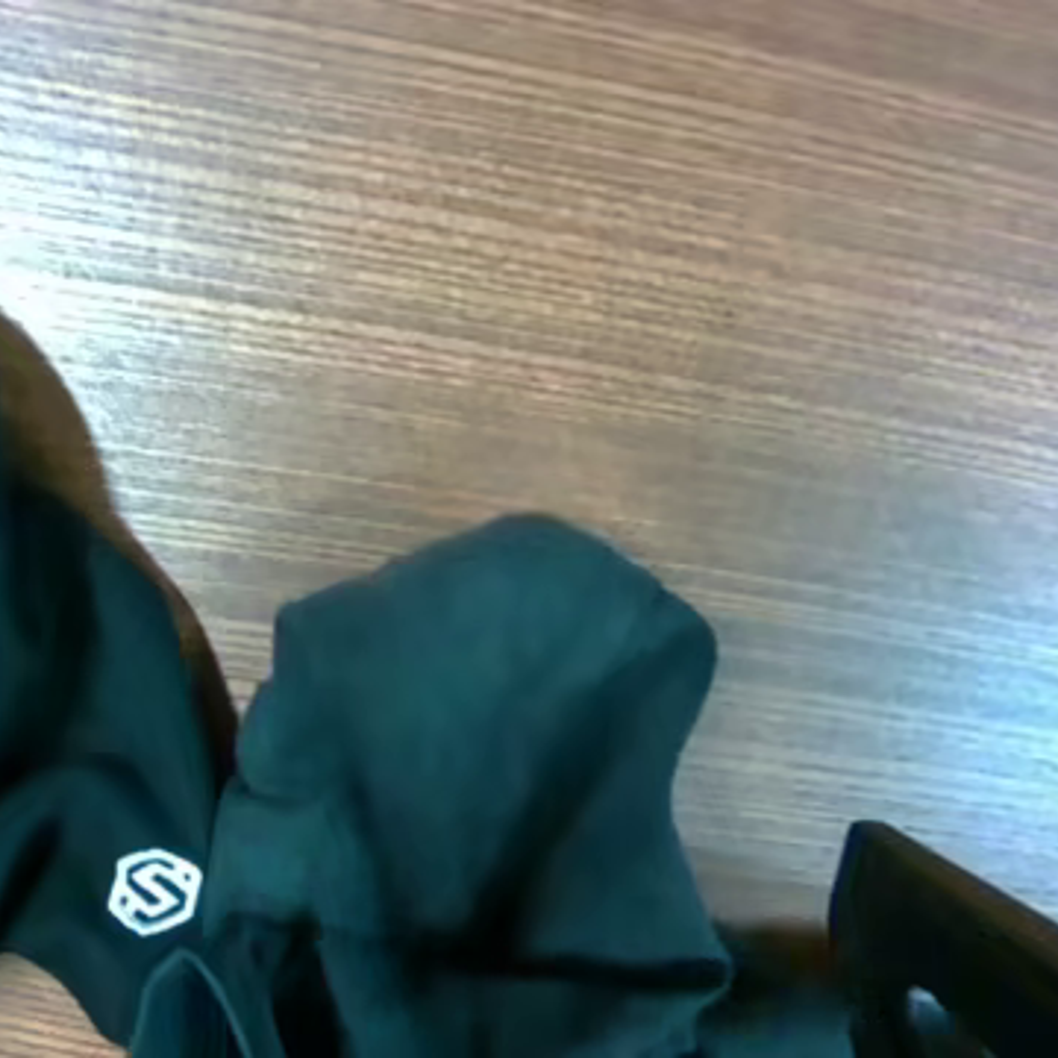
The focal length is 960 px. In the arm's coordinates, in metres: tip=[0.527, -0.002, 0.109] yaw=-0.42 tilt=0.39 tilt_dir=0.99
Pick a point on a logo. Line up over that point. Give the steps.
Logo: at (157, 880)
Where the gripper would land: (375, 658)
Error right in the picture ≈ -0.045 m
Error up in the picture ≈ -0.044 m
Picture right, in the arm's axes = (cos(yaw), sin(yaw)) = (cos(-0.42), sin(-0.42)) = (0.913, -0.408)
Picture up, in the arm's axes = (-sin(yaw), cos(yaw)) = (0.408, 0.913)
Move = error right · picture right + error up · picture up = -0.045 · (0.913, -0.408) + (-0.044) · (0.408, 0.913) = (-0.059, -0.022) m
New position = tip + move = (0.527, -0.002) + (-0.059, -0.022) = (0.468, -0.024) m
Distance to move = √((-0.059)² + (-0.022)²) = 0.063 m
Lined up already (within 0.02 m)? 0.063 ≥ 0.02, so no
